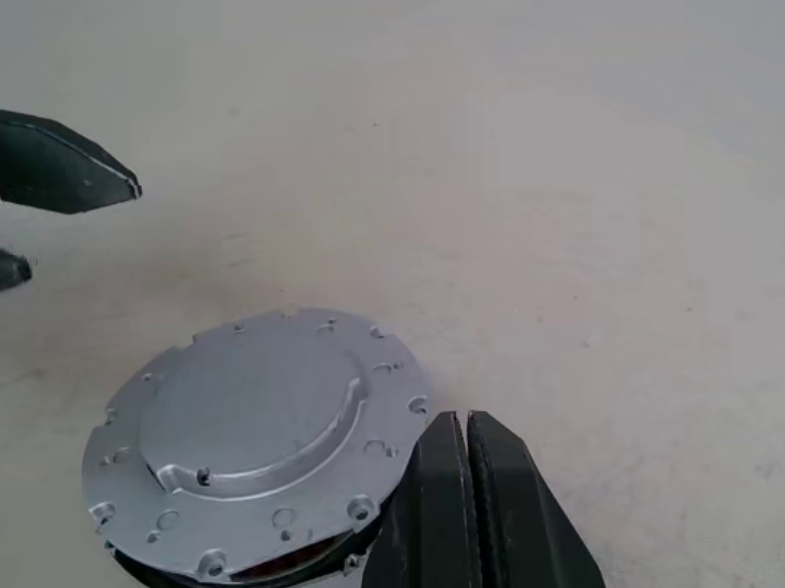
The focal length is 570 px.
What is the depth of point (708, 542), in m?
0.163
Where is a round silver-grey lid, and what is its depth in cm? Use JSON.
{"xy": [259, 441], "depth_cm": 12.5}
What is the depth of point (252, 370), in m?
0.142
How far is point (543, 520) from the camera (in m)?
0.069
